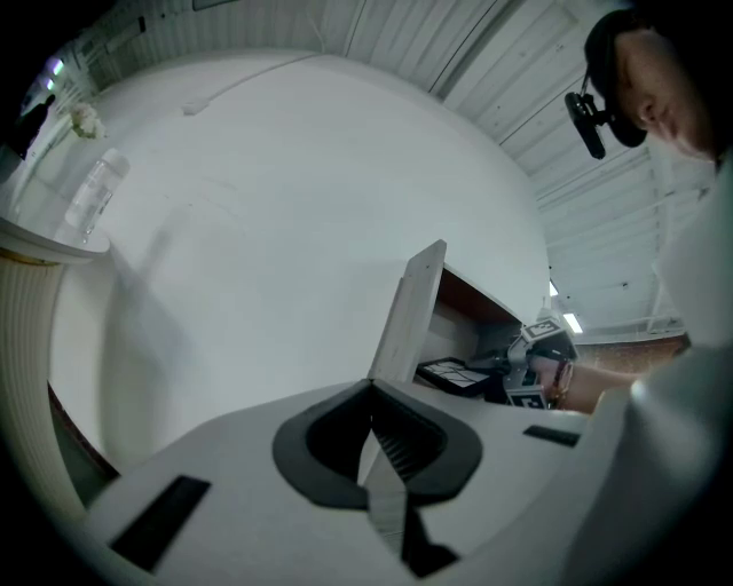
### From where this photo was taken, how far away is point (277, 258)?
The camera is 34.9 centimeters from point (277, 258).

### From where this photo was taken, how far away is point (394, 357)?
The camera is 30.4 centimeters from point (394, 357).

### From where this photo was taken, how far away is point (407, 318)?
The camera is 32.4 centimeters from point (407, 318).

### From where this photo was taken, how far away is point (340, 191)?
The camera is 42.7 centimeters from point (340, 191).

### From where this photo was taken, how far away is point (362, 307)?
The camera is 38.6 centimeters from point (362, 307).

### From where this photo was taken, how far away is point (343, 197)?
The camera is 42.6 centimeters from point (343, 197).

